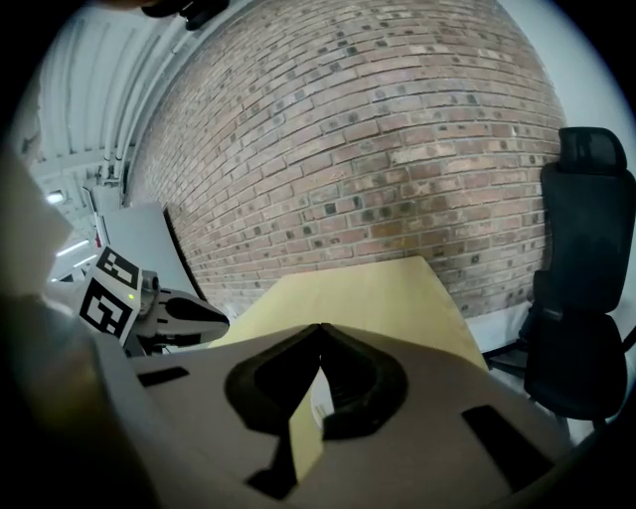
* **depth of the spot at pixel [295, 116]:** 46.2 centimetres
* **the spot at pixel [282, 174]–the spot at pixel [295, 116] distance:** 23.7 centimetres
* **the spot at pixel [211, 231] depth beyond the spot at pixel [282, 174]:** 26.2 centimetres
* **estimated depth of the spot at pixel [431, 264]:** 50.1 centimetres
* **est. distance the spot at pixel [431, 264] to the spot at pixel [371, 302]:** 34.6 centimetres
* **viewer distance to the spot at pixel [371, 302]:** 35.7 centimetres
